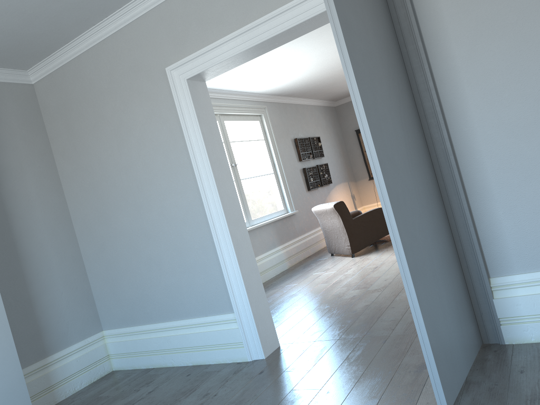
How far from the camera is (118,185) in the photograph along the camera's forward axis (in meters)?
3.84

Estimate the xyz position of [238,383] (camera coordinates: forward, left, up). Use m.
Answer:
(3.01, 0.20, -1.18)

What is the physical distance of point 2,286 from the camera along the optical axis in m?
3.56

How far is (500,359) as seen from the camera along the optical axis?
2348 millimetres

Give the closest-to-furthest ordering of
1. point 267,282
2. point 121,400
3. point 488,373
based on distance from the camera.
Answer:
1. point 488,373
2. point 121,400
3. point 267,282

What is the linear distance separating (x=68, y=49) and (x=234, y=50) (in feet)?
5.30

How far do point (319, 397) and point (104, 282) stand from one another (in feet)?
7.81

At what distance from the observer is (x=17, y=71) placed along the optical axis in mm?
4014

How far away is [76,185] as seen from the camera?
13.4 ft

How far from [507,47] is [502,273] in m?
1.17

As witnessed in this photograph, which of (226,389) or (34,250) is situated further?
(34,250)

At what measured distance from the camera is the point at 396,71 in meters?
2.45

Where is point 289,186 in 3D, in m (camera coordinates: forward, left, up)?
(7.65, -0.32, 0.20)

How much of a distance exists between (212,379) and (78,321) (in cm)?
150

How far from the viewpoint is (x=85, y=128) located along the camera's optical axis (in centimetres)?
394

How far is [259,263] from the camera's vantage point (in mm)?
6458

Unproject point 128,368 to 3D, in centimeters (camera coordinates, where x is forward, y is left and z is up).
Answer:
(404, 122, -146)

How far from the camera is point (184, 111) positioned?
3365mm

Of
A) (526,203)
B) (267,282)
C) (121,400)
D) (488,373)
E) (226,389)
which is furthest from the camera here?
(267,282)

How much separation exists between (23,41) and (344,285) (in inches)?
143

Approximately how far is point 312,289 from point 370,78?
338 cm

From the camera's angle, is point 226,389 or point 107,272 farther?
point 107,272

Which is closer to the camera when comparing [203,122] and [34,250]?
[203,122]
